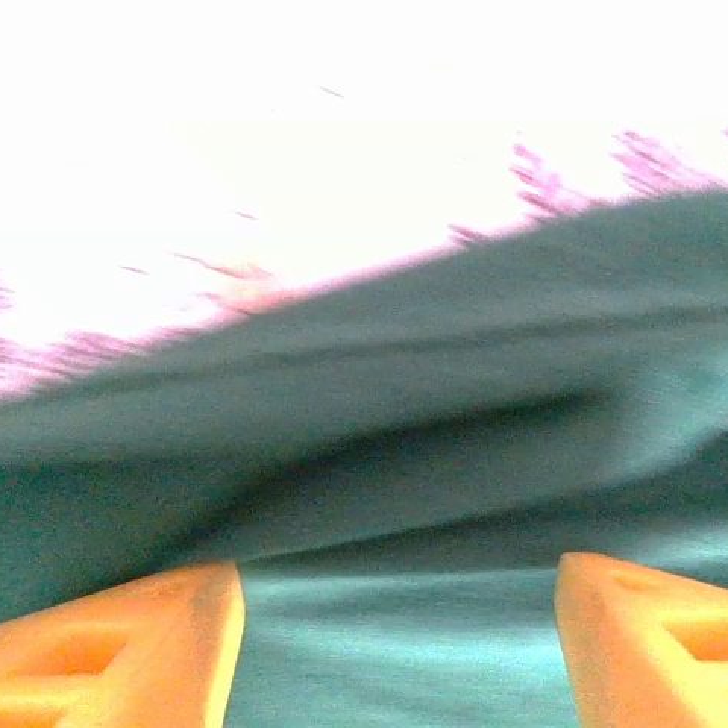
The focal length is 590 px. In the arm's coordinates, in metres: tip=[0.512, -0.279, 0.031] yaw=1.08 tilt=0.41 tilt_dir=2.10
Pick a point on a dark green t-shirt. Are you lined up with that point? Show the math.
Dark green t-shirt: at (628, 382)
Going straight down, the gripper lands at: (387, 561)
Offset right in the image ≈ 0.042 m
Offset up in the image ≈ 0.030 m
Image right, in the arm's axes = (cos(yaw), sin(yaw)) = (cos(1.08), sin(1.08)) = (0.471, 0.882)
Image up, in the arm's axes = (-sin(yaw), cos(yaw)) = (-0.882, 0.471)
Move = offset right × image right + offset up × image up = 0.042 × (0.471, 0.882) + 0.030 × (-0.882, 0.471) = (-0.007, 0.051) m
Goal = tip + move = (0.512, -0.279) + (-0.007, 0.051) = (0.505, -0.228) m
Distance to move = √((-0.007)² + 0.051²) = 0.051 m
Lined up (within 0.02 m)? 0.051 ≥ 0.02, so no
